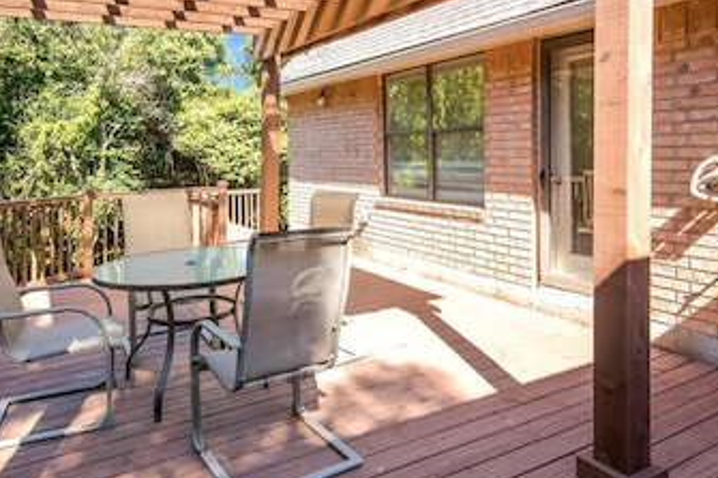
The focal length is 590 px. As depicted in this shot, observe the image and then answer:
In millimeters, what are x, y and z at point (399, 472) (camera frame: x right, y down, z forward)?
(179, 1048, 2862)

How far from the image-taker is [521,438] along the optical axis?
3.18m

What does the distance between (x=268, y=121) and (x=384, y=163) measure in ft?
6.13

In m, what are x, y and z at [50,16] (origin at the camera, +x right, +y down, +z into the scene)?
(-2.98, -2.16, 5.43)

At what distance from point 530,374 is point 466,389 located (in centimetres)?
53

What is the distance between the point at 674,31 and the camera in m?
4.15

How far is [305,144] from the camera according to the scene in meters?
9.83

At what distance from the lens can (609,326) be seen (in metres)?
2.61

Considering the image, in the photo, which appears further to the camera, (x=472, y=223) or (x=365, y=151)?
(x=365, y=151)

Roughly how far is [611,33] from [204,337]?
3495 millimetres

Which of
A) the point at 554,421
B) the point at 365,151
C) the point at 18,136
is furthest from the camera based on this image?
the point at 18,136

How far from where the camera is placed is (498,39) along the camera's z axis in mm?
5175

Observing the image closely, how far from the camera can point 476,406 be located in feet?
11.7

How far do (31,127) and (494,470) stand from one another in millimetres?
13994

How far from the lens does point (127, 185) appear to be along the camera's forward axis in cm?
1442

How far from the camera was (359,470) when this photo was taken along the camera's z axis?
2875mm

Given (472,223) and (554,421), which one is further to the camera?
(472,223)

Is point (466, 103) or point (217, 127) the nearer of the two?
point (466, 103)

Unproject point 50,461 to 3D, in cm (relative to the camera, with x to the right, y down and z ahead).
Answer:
(-149, 105, 294)

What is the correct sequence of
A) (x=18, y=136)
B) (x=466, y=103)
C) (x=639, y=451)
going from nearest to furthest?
(x=639, y=451) < (x=466, y=103) < (x=18, y=136)

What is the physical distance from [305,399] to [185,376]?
908mm

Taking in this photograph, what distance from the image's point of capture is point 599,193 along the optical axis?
2592 mm

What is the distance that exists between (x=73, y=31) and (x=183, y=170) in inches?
187
